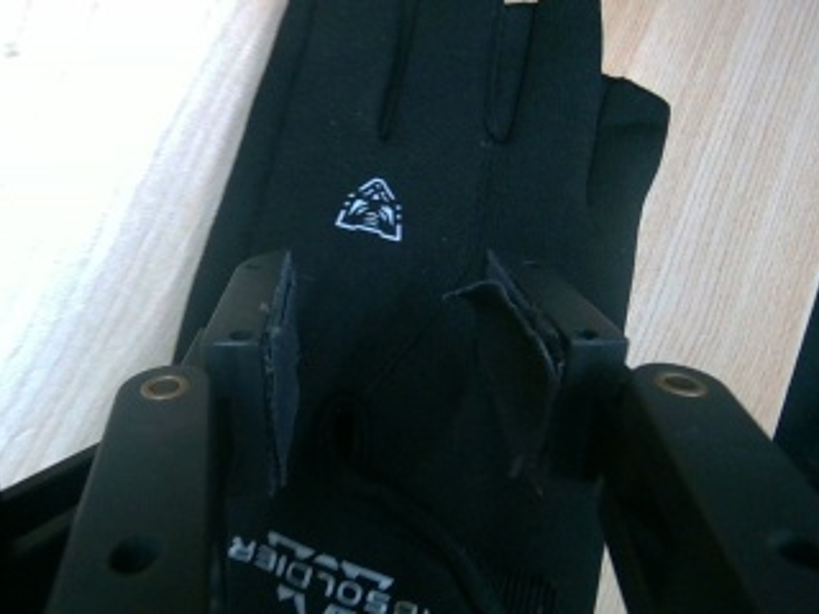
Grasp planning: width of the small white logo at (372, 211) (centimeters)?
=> 1.2
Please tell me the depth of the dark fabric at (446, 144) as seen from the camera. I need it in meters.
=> 0.125
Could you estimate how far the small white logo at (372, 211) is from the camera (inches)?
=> 4.6
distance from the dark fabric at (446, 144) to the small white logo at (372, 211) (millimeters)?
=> 25
